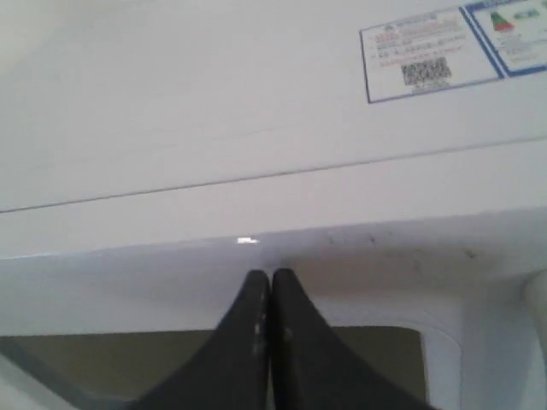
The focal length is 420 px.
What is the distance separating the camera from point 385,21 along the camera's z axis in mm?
206

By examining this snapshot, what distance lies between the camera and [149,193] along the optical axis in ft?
0.51

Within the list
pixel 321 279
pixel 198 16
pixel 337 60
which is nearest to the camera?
pixel 321 279

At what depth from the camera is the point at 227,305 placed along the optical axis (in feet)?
0.49

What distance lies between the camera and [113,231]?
0.14 metres

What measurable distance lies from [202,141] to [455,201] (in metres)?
0.10

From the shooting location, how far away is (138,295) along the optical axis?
153 mm

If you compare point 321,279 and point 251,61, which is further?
point 251,61

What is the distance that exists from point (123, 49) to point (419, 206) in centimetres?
25.3

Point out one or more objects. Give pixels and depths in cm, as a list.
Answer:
- white sticker (424, 55): 17.2 cm

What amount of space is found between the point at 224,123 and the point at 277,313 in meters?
0.10

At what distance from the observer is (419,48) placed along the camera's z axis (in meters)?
0.18

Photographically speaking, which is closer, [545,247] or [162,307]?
[545,247]

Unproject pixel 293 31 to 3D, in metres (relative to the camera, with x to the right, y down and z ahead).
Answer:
(0.012, -0.086, 0.231)

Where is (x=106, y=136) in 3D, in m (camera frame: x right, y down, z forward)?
(-0.079, -0.025, 0.202)

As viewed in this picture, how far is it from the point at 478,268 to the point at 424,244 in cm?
1.7

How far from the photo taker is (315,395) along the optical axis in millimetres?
62

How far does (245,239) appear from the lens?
12.6 centimetres
